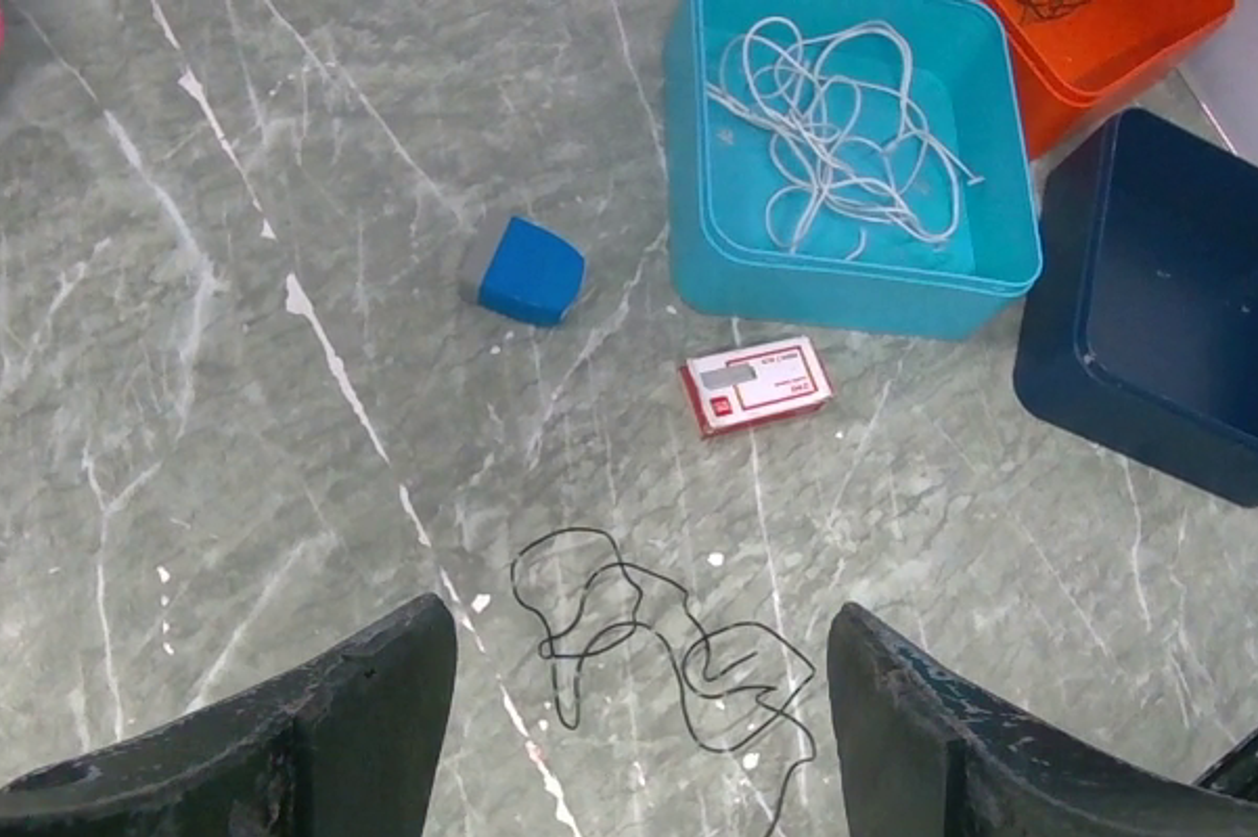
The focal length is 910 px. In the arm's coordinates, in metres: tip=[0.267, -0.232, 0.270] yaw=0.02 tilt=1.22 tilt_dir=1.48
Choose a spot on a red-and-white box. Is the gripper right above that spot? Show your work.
Red-and-white box: pixel (754, 386)
Going straight down, the gripper lands at: (493, 729)
Error right in the picture ≈ 0.114 m
Error up in the picture ≈ 0.168 m
Picture right, in the arm's axes = (cos(yaw), sin(yaw)) = (cos(0.02), sin(0.02)) = (1.000, 0.020)
Picture up, in the arm's axes = (-sin(yaw), cos(yaw)) = (-0.020, 1.000)
Move = error right × picture right + error up × picture up = 0.114 × (1.000, 0.020) + 0.168 × (-0.020, 1.000) = (0.111, 0.170) m
New position = tip + move = (0.267, -0.232) + (0.111, 0.170) = (0.378, -0.062) m
Distance to move = √(0.111² + 0.170²) = 0.203 m
Lined up (within 0.02 m)? 0.203 ≥ 0.02, so no
